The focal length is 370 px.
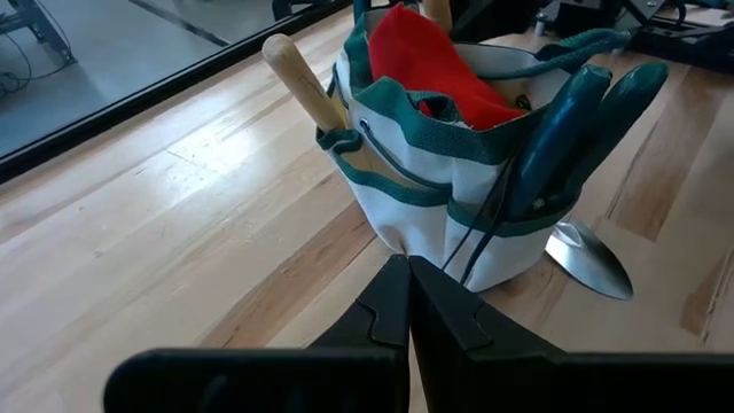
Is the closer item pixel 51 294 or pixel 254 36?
pixel 51 294

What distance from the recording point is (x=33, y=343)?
277 millimetres

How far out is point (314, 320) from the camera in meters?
0.28

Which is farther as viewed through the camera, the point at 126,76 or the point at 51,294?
the point at 126,76

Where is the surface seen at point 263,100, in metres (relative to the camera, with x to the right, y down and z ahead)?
(-0.136, -0.140, 0.473)

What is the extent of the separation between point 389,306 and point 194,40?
10.422ft

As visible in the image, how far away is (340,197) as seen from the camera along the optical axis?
1.163 ft

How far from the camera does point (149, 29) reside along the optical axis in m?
2.83

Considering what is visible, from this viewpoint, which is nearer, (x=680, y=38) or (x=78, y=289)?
(x=78, y=289)

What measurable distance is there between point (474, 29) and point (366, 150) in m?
0.14

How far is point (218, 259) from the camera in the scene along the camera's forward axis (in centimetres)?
31.7

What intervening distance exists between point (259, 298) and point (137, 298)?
0.334ft

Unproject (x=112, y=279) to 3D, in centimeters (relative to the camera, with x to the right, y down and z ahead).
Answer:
(-21.7, 5.9, 31.1)

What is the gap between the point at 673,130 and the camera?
1.280 feet

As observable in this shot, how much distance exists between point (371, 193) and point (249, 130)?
255 millimetres

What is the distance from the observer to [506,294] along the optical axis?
0.28 m

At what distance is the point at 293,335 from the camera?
0.885 feet

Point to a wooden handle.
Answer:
(301, 78)
